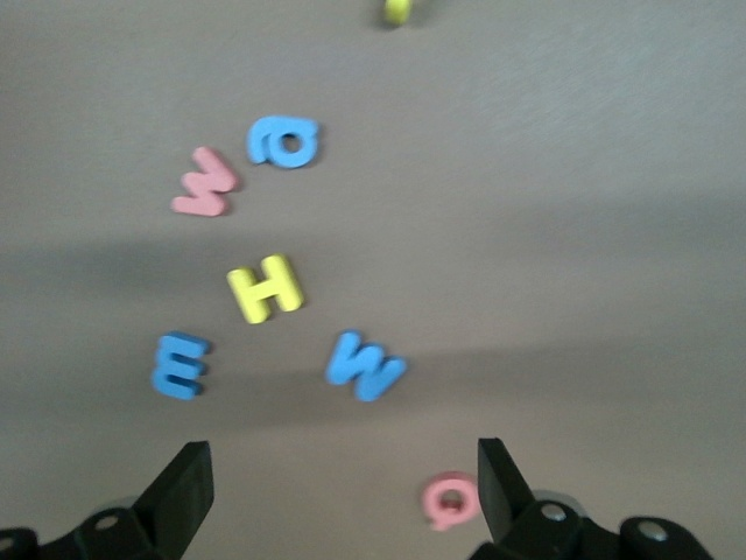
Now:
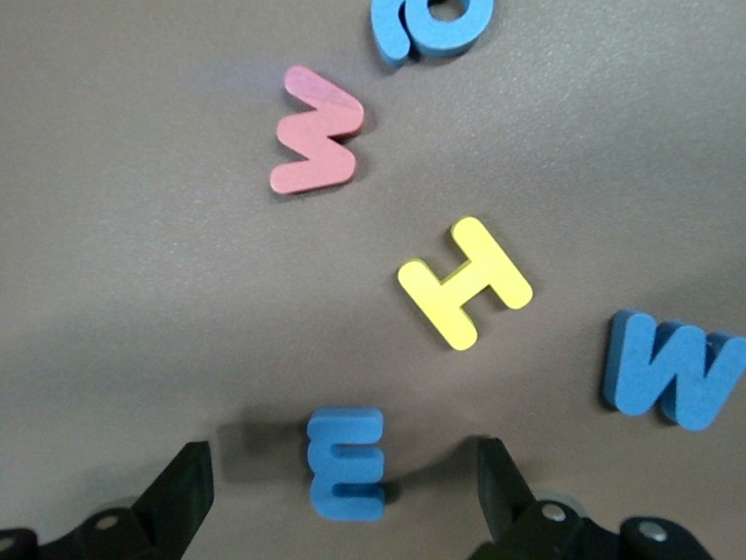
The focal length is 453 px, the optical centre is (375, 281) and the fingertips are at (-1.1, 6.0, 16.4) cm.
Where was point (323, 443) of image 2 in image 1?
[165, 350]
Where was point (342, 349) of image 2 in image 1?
[190, 303]
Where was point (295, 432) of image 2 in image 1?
[152, 340]
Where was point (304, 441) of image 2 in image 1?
[155, 347]
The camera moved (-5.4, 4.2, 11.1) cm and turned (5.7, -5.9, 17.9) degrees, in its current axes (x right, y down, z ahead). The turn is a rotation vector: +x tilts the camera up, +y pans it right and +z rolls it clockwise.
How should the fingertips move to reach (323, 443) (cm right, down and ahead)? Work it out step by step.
Same point in image 1: (165, 350)
Lens distortion: small
With the camera's turn undone = (165, 350) rotated by (-5.7, 5.9, -17.9) degrees = (251, 447)
Shift in x = 251 - 323 = -72 px
Pixels from centre = 251 - 375 = -124 px
Depth = (focal length * move right - pixels from centre * move ahead) / shift = (453 * (-5.4) - (-124) * 11.1) / (-72) = (-2446.2 - (-1376.4)) / (-72) = -1069.8 / (-72) = 14.9 cm
Right of the camera = (x - centre x) * depth / focal length = (323 - 375) * 14.9 / 453 = -1.7 cm
Down from the camera = (y - centre y) * depth / focal length = (443 - 281) * 14.9 / 453 = 5.3 cm
From the fingertips = (right, down, depth) - fingertips = (-1.7, 5.3, 14.9) - (-1.1, 6.0, 16.4) = (-0.6, -0.7, -1.5) cm
If I closed now, would that point be between the fingertips? yes
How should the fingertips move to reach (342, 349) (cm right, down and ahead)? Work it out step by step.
Same point in image 1: (190, 303)
Lens distortion: small
With the camera's turn undone = (190, 303) rotated by (-5.7, 5.9, -17.9) degrees = (261, 394)
Shift in x = 261 - 342 = -81 px
Pixels from centre = 261 - 375 = -114 px
Depth = (focal length * move right - pixels from centre * move ahead) / shift = (453 * (-5.4) - (-114) * 11.1) / (-81) = (-2446.2 - (-1265.4)) / (-81) = -1180.8 / (-81) = 14.6 cm
Right of the camera = (x - centre x) * depth / focal length = (342 - 375) * 14.6 / 453 = -1.1 cm
Down from the camera = (y - centre y) * depth / focal length = (349 - 281) * 14.6 / 453 = 2.2 cm
From the fingertips = (right, down, depth) - fingertips = (-1.1, 2.2, 14.6) - (-1.1, 6.0, 16.4) = (0.0, -3.8, -1.8) cm
If I closed now, would that point be between the fingertips? no
